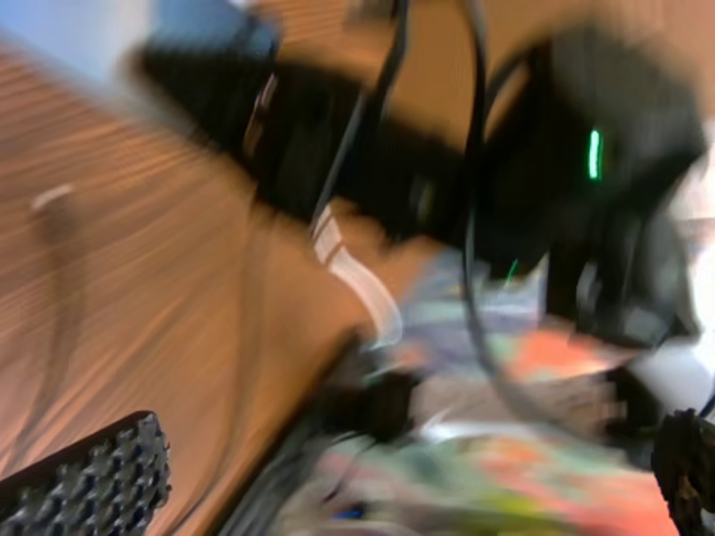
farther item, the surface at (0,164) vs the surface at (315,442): the surface at (315,442)
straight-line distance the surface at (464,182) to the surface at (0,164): 13.2 inches
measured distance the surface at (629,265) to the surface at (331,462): 17.8 inches
